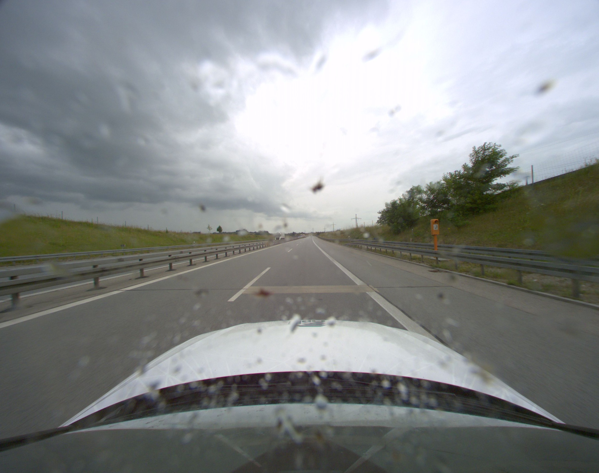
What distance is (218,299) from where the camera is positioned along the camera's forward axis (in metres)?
5.49

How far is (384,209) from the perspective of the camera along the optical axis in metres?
30.3

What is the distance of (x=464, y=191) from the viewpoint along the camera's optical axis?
16.9m

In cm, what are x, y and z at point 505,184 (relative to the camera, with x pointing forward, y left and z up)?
(1612, -1449, 360)

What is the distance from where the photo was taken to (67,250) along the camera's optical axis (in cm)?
2206

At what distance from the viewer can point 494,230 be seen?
12671mm

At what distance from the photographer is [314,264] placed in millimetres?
12383

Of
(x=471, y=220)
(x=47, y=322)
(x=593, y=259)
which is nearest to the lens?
(x=47, y=322)

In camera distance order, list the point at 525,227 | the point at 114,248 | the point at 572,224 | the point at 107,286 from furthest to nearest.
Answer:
1. the point at 114,248
2. the point at 525,227
3. the point at 572,224
4. the point at 107,286

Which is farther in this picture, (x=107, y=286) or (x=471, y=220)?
(x=471, y=220)

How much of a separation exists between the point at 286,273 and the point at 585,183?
16.6 meters

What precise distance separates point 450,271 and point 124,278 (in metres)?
13.7

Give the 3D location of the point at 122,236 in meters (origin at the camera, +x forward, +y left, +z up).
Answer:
(31.78, 25.65, -0.24)

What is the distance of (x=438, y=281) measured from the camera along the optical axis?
727 centimetres

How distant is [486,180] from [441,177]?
14.6 ft

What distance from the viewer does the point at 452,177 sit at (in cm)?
1831

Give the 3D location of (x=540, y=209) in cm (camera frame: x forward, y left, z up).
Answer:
(1186, -1255, 136)

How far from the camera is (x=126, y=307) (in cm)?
498

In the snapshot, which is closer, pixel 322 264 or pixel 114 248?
pixel 322 264

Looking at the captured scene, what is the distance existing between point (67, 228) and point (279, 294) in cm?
3544

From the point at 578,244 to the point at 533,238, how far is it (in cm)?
177

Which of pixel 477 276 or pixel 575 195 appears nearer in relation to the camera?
pixel 477 276

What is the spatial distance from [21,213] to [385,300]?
131 feet
